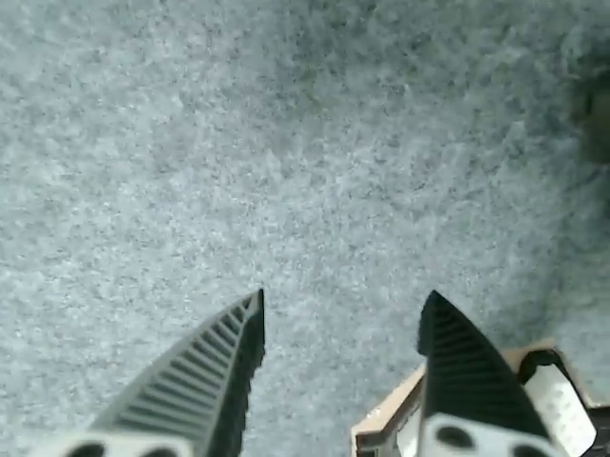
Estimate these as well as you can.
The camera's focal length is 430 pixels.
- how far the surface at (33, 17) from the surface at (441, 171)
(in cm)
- 16.7 centimetres.
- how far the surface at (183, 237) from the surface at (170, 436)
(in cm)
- 12.3 centimetres.
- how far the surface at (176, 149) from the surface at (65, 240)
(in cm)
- 6.4 centimetres.
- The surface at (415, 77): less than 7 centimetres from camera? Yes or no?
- No.
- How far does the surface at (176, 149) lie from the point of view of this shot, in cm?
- 17.3 centimetres.
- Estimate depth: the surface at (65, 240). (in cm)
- 18.6 centimetres.
